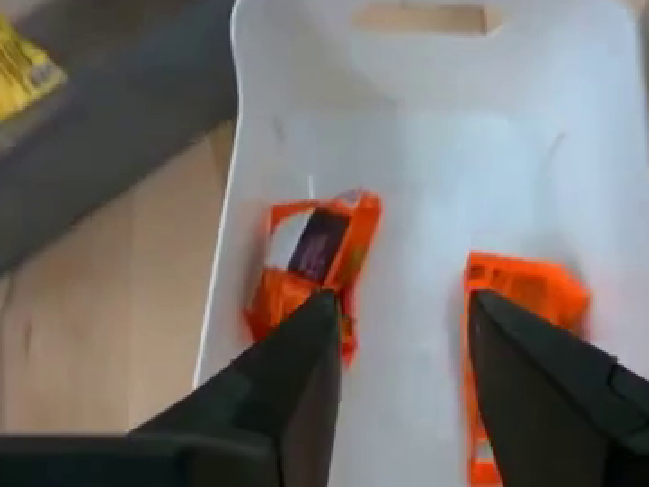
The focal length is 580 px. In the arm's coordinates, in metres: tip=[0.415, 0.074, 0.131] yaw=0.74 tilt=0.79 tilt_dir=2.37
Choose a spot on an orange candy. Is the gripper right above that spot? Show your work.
Orange candy: at (311, 250)
Where the gripper would land: (401, 400)
Gap right in the image ≈ -0.032 m
Gap up in the image ≈ 0.051 m
Image right, in the arm's axes = (cos(yaw), sin(yaw)) = (cos(0.74), sin(0.74)) = (0.738, 0.674)
Image up, in the arm's axes = (-sin(yaw), cos(yaw)) = (-0.674, 0.738)
Move = gap right × image right + gap up × image up = -0.032 × (0.738, 0.674) + 0.051 × (-0.674, 0.738) = (-0.058, 0.016) m
Target = tip + move = (0.415, 0.074) + (-0.058, 0.016) = (0.357, 0.090) m
Distance to move = √((-0.058)² + 0.016²) = 0.060 m
Lined up (within 0.02 m)? 0.060 ≥ 0.02, so no
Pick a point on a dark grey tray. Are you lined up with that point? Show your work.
Dark grey tray: at (115, 29)
Where the gripper would land: (401, 400)
Gap right in the image ≈ -0.140 m
Gap up in the image ≈ 0.182 m
Image right, in the arm's axes = (cos(yaw), sin(yaw)) = (cos(0.74), sin(0.74)) = (0.738, 0.674)
Image up, in the arm's axes = (-sin(yaw), cos(yaw)) = (-0.674, 0.738)
Move = gap right × image right + gap up × image up = -0.140 × (0.738, 0.674) + 0.182 × (-0.674, 0.738) = (-0.226, 0.040) m
Target = tip + move = (0.415, 0.074) + (-0.226, 0.040) = (0.189, 0.114) m
Distance to move = √((-0.226)² + 0.040²) = 0.230 m
Lined up (within 0.02 m)? 0.230 ≥ 0.02, so no
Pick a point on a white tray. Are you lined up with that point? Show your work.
White tray: at (547, 97)
Where the gripper would land: (401, 400)
Gap right in the image ≈ 0.067 m
Gap up in the image ≈ 0.121 m
Image right, in the arm's axes = (cos(yaw), sin(yaw)) = (cos(0.74), sin(0.74)) = (0.738, 0.674)
Image up, in the arm's axes = (-sin(yaw), cos(yaw)) = (-0.674, 0.738)
Move = gap right × image right + gap up × image up = 0.067 × (0.738, 0.674) + 0.121 × (-0.674, 0.738) = (-0.032, 0.134) m
Target = tip + move = (0.415, 0.074) + (-0.032, 0.134) = (0.383, 0.208) m
Distance to move = √((-0.032)² + 0.134²) = 0.138 m
Lined up (within 0.02 m)? 0.138 ≥ 0.02, so no
